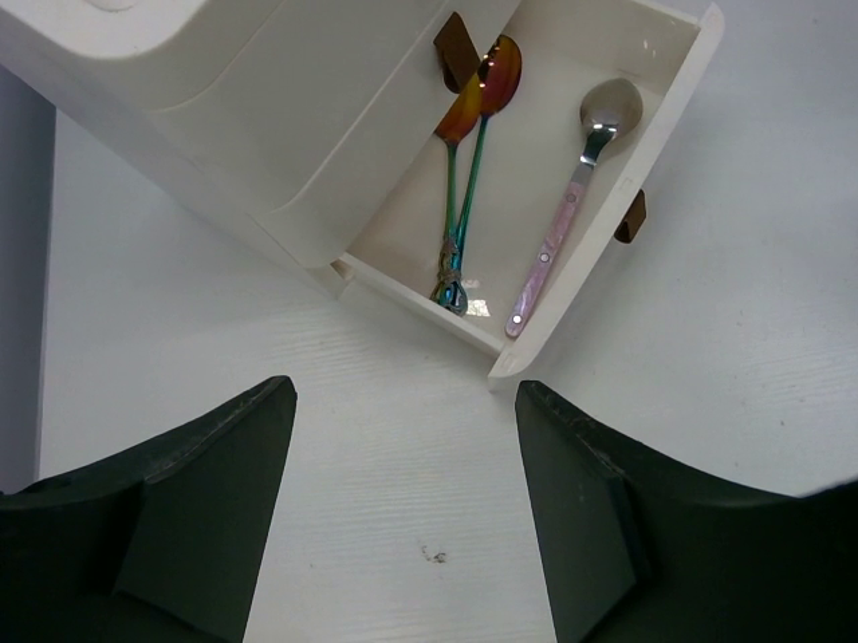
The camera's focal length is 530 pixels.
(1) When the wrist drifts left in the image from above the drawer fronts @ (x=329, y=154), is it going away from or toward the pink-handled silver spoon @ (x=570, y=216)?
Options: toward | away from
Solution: away from
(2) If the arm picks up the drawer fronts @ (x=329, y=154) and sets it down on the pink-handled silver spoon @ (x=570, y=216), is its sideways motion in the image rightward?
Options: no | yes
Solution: yes
